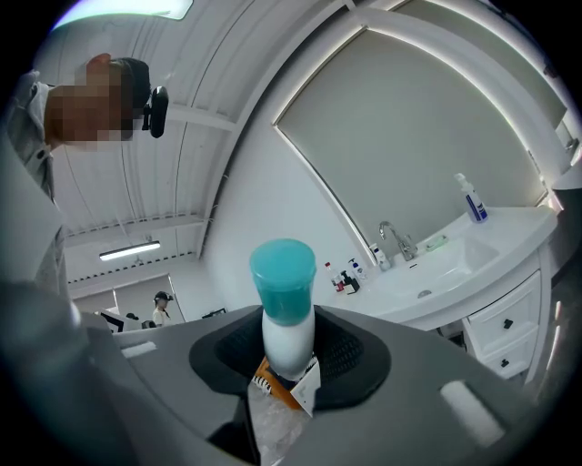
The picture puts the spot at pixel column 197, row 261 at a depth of 340.8 cm.
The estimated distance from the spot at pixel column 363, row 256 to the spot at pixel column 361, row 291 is 27.3 cm.
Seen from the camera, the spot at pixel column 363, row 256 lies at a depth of 85.8 cm.
